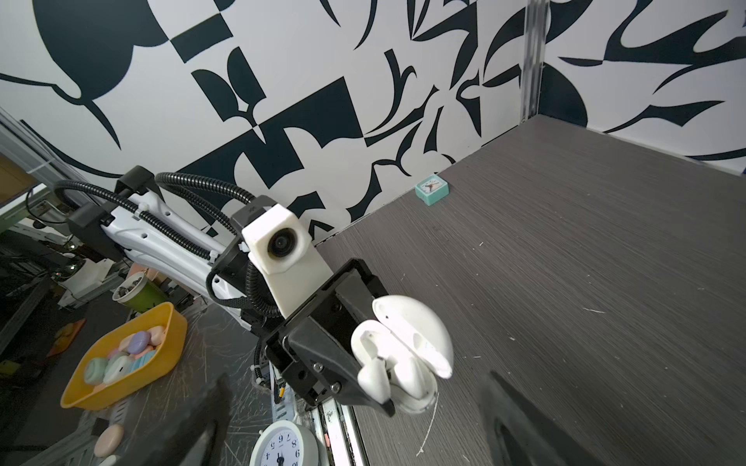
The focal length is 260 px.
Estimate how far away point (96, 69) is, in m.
0.426
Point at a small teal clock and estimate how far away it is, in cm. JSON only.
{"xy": [431, 190], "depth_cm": 62.1}
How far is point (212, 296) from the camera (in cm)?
29.9
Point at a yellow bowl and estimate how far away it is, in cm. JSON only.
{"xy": [79, 395], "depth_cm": 55.3}
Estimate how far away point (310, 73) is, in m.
0.534
